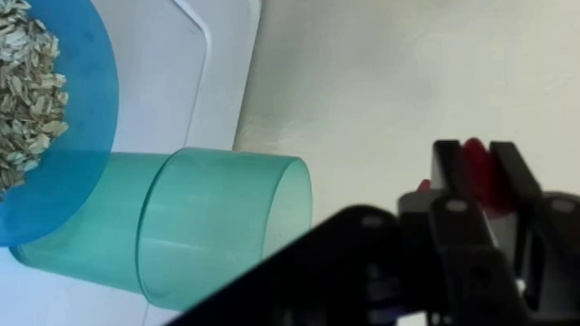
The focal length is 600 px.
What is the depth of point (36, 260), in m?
0.29
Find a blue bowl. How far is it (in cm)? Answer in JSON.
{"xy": [39, 203], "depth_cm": 27.5}
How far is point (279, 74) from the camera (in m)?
0.66
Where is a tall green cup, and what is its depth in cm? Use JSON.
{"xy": [194, 212], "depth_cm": 26.9}
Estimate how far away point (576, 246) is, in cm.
10.8
